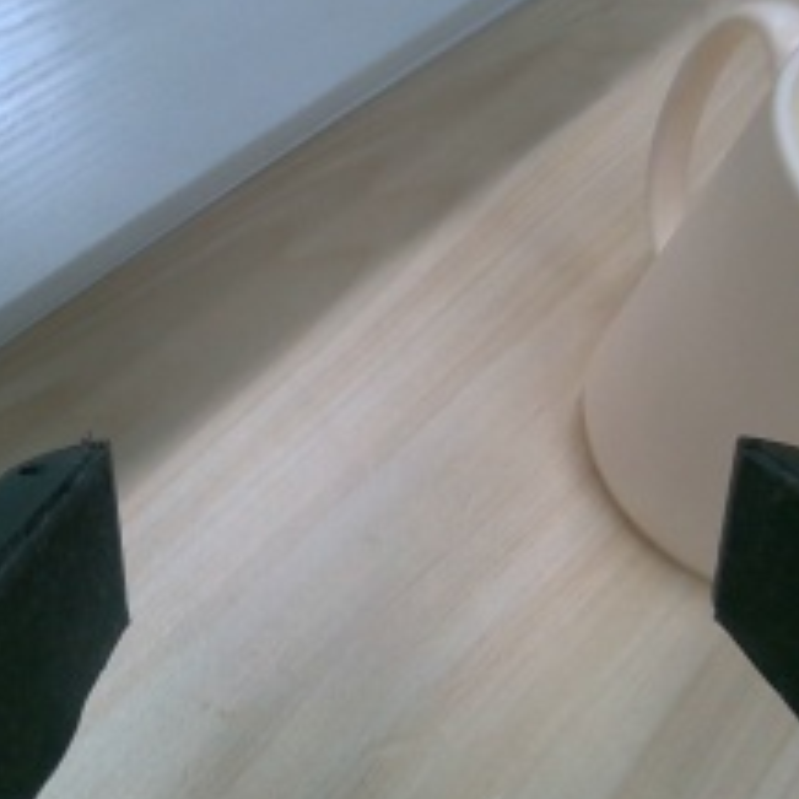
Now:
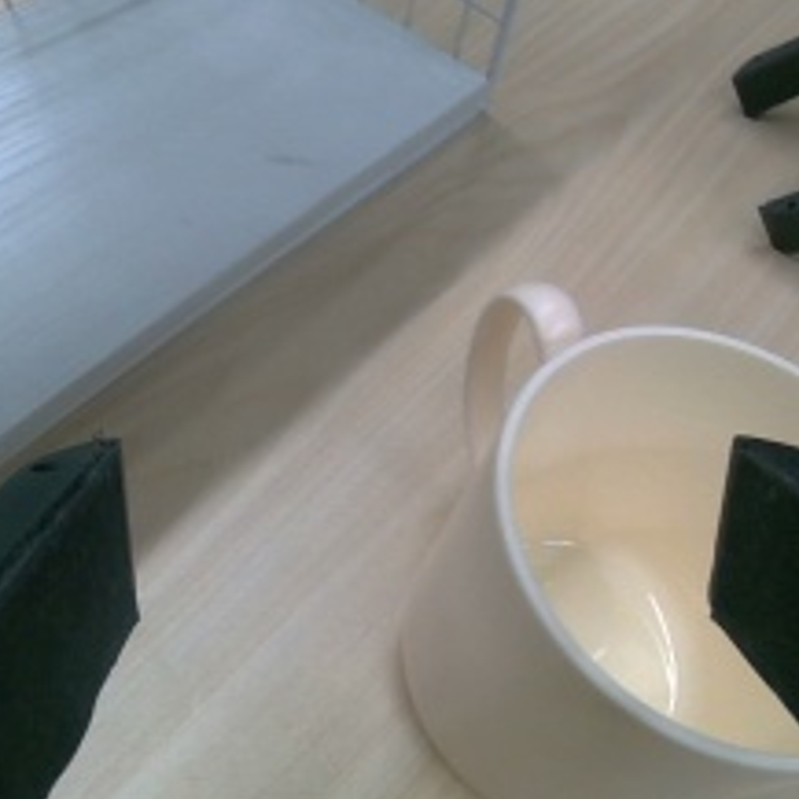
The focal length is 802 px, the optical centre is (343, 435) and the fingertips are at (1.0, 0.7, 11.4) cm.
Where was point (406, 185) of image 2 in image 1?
[546, 4]
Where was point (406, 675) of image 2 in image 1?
[591, 446]
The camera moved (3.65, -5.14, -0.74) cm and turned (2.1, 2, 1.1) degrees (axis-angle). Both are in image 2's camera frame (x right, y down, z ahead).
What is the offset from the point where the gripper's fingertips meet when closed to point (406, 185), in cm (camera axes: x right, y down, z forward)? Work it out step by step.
Same point in image 1: (546, 4)
Lens distortion: small
With the camera's turn undone = (546, 4) rotated by (-2.1, -2, -1.1) degrees = (505, 41)
Parallax in y = 41 - 185 = -144 px
Pixels from centre = 41 - 435 = -394 px
Depth = (focal length * move down - pixels from centre * move ahead) / parallax = (802 * (-5.14) - (-394) * (-0.74)) / (-144) = (-4122.28 - 291.56) / (-144) = -4413.84 / (-144) = 30.7 cm
Right of the camera = (x - centre x) * depth / focal length = (406 - 343) * 30.7 / 802 = 2.4 cm
Down from the camera = (y - centre y) * depth / focal length = (185 - 435) * 30.7 / 802 = -9.6 cm
Offset = (right, down, depth) - fingertips = (2.4, -9.6, 30.7) - (1.0, 0.7, 11.4) = (1.4, -10.3, 19.3) cm
Between the fingers? no
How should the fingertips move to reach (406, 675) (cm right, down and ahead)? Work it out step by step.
Same point in image 1: (591, 446)
Lens distortion: small
With the camera's turn undone = (591, 446) rotated by (-2.1, -2, -1.1) degrees = (561, 471)
Parallax in y = 471 - 675 = -204 px
Pixels from centre = 471 - 435 = 36 px
Depth = (focal length * move down - pixels from centre * move ahead) / parallax = (802 * (-5.14) - 36 * (-0.74)) / (-204) = (-4122.28 - (-26.64)) / (-204) = -4095.64 / (-204) = 20.1 cm
Right of the camera = (x - centre x) * depth / focal length = (406 - 343) * 20.1 / 802 = 1.6 cm
Down from the camera = (y - centre y) * depth / focal length = (675 - 435) * 20.1 / 802 = 6.0 cm
Offset = (right, down, depth) - fingertips = (1.6, 6.0, 20.1) - (1.0, 0.7, 11.4) = (0.6, 5.3, 8.7) cm
Between the fingers? no
